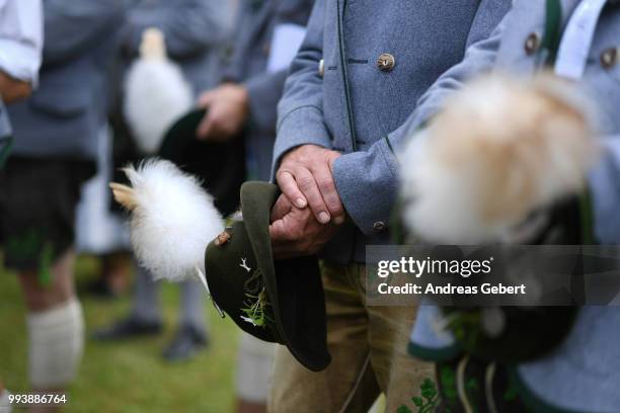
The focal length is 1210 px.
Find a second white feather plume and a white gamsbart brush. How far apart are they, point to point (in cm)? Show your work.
Second white feather plume: pixel (168, 219), depth: about 166.6 cm
White gamsbart brush: pixel (497, 159), depth: about 124.0 cm
Offset across the image: about 39.4 cm
Depth offset = 166.6 - 124.0 = 42.6 cm
Straight-line distance = sqrt(offset across the image^2 + depth offset^2) = sqrt(39.4^2 + 42.6^2) = 58.0 cm
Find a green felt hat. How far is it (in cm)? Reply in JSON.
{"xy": [267, 282], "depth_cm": 160.4}
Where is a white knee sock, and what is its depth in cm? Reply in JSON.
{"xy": [56, 345], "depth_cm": 257.5}
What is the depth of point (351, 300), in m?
1.82
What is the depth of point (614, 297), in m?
1.36
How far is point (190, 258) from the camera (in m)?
1.67
